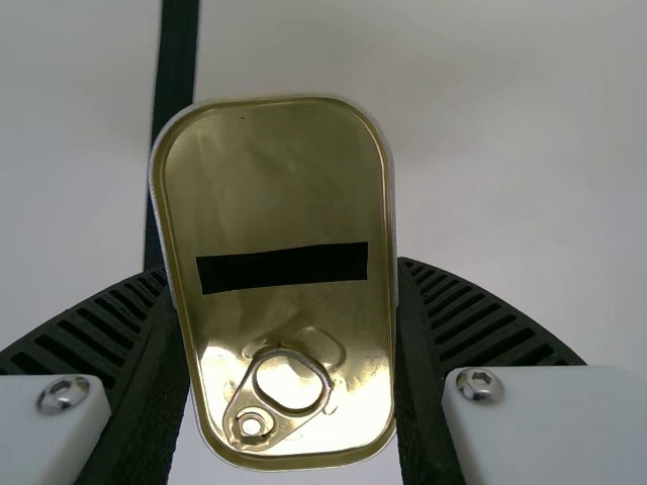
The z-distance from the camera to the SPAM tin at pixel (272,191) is 93 mm.
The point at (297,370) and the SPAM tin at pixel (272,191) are 45 mm apart.
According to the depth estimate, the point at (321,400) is 102 mm from the camera.
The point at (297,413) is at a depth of 102 mm.
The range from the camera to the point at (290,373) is 100 mm.
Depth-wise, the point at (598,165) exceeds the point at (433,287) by 105 mm.
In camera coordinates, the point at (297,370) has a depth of 100 mm.
